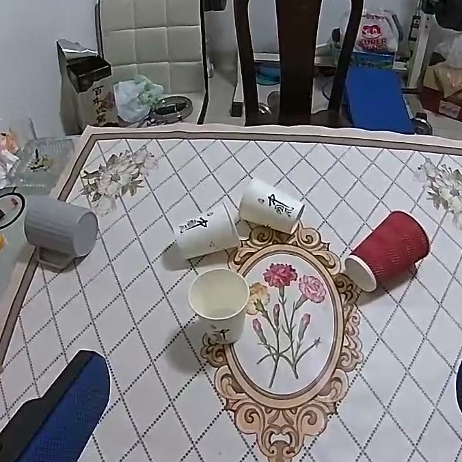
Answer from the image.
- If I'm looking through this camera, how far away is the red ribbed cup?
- 57.8 centimetres
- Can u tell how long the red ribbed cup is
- 12.8 centimetres
